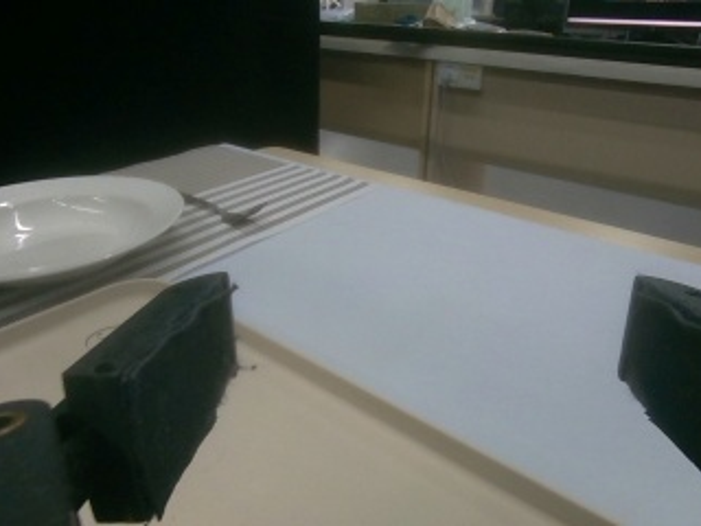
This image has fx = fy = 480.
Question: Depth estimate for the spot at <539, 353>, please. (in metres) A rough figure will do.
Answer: 0.30 m

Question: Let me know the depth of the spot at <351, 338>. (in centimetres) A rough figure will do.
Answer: 32 cm

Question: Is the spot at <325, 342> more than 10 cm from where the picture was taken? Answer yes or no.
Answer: yes

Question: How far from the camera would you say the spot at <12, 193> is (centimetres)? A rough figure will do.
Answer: 46 cm

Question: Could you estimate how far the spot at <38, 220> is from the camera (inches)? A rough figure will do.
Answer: 18 in

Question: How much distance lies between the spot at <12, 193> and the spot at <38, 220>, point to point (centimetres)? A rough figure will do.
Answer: 4 cm

